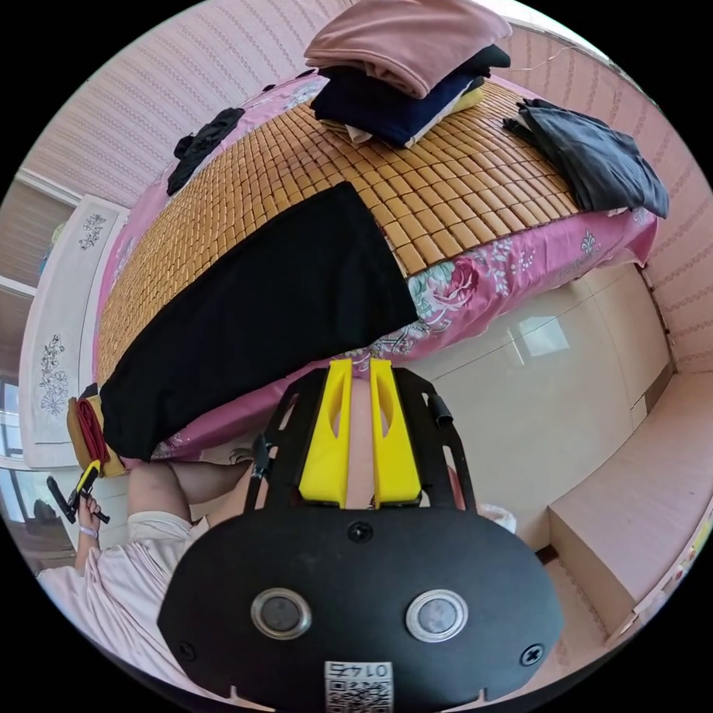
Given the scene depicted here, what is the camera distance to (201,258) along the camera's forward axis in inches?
16.14

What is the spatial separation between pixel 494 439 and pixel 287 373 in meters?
0.802

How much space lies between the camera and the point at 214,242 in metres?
0.400

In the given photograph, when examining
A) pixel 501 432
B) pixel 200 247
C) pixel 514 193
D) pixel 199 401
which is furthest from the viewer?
pixel 501 432

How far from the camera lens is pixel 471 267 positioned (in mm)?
246

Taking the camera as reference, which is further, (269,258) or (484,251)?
(269,258)

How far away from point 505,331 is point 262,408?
859mm

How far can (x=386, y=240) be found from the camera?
27.5 cm

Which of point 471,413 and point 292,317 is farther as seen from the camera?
point 471,413

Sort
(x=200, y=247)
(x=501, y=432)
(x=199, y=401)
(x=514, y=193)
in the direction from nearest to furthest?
(x=514, y=193) < (x=199, y=401) < (x=200, y=247) < (x=501, y=432)

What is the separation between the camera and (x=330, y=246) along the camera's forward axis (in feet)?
0.948

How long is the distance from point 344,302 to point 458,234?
0.587 feet

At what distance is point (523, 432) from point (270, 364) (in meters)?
0.908

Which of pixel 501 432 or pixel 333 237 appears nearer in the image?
pixel 333 237

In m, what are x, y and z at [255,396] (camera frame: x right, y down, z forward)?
(-0.167, 0.065, 0.335)

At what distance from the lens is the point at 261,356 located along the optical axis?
30.3 centimetres

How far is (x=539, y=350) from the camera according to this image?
2.239 feet

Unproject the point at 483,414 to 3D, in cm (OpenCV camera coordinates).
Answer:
(48.2, 21.8, 72.5)

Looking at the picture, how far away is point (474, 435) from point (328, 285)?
76.9 centimetres

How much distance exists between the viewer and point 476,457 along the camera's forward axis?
28.03 inches

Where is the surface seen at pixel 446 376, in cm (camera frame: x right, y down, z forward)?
(34.2, 7.4, 77.8)

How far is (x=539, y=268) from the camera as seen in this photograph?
24.1 centimetres

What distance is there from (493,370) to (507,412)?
0.177 m
